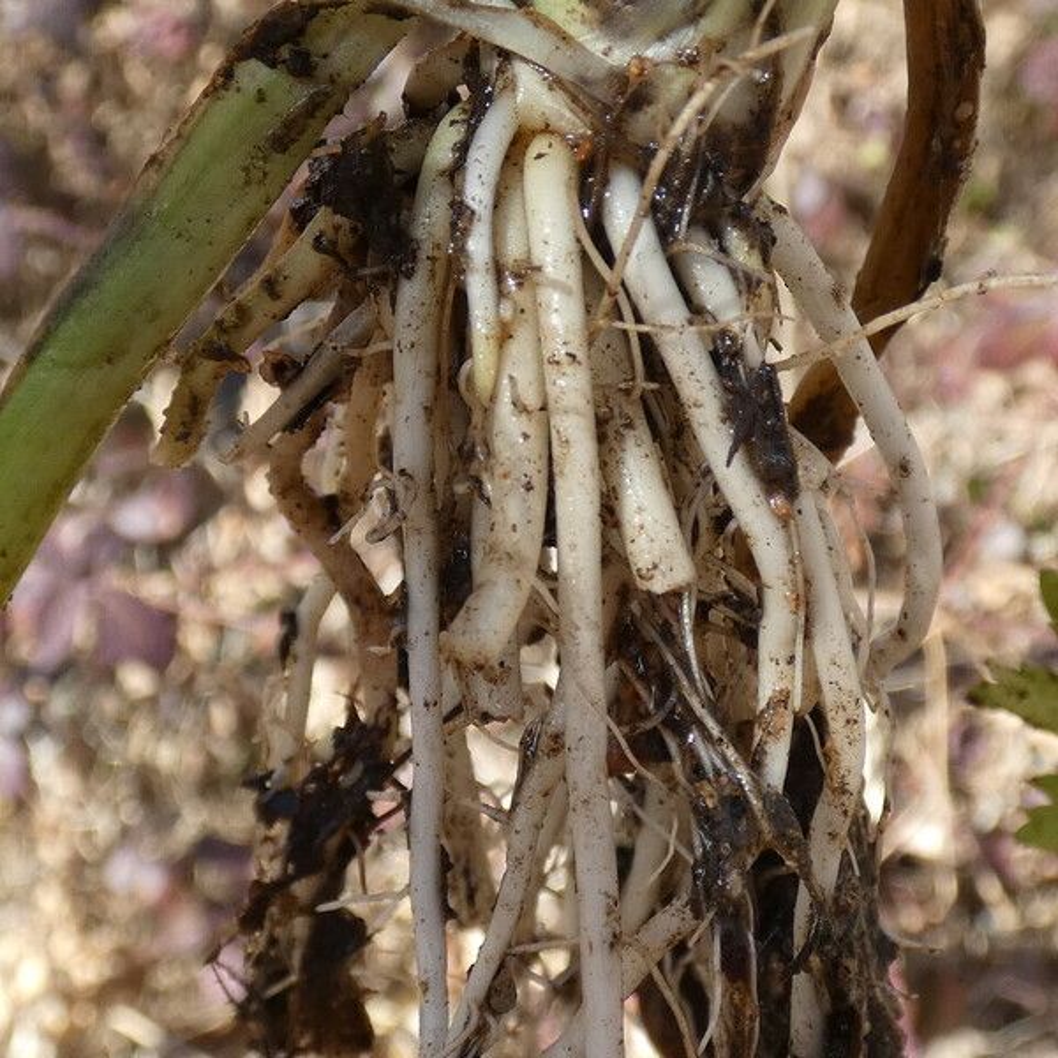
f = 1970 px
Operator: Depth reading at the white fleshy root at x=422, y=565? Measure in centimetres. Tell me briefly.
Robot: 21.0 cm from the camera.
